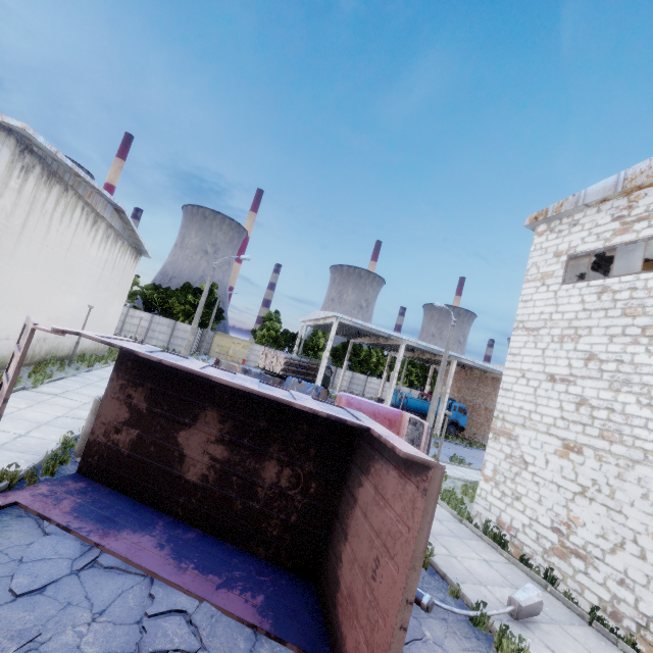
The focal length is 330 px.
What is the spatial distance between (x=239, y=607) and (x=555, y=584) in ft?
27.4

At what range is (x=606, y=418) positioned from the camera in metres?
8.38

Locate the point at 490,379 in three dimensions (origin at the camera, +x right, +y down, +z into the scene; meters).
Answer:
(18.78, 6.03, 37.44)

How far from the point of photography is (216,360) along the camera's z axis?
12734 millimetres

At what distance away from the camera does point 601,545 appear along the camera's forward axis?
25.3ft

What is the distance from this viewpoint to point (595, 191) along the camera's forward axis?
1024cm

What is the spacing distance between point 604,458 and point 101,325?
26.1 meters

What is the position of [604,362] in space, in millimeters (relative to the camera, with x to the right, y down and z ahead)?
(7511, 979, 8820)

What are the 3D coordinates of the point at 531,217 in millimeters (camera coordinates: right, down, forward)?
(7749, -4116, 12367)

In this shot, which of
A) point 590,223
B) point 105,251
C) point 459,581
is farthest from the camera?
point 105,251

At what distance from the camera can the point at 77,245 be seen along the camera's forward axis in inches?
615

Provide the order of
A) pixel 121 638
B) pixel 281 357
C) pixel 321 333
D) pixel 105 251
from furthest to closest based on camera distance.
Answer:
pixel 321 333 > pixel 281 357 > pixel 105 251 > pixel 121 638

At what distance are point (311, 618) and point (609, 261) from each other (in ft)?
50.8

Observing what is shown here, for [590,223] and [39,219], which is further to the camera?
[39,219]

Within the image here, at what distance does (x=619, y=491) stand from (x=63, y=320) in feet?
74.1

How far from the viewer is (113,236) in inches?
760

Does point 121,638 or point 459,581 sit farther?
point 459,581

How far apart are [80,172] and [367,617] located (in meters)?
16.6

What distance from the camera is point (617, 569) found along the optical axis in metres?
7.31

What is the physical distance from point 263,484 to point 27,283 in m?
13.4

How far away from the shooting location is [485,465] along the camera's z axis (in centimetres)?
1133

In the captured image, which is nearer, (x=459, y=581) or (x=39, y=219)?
(x=459, y=581)

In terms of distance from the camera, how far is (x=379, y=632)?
140 inches
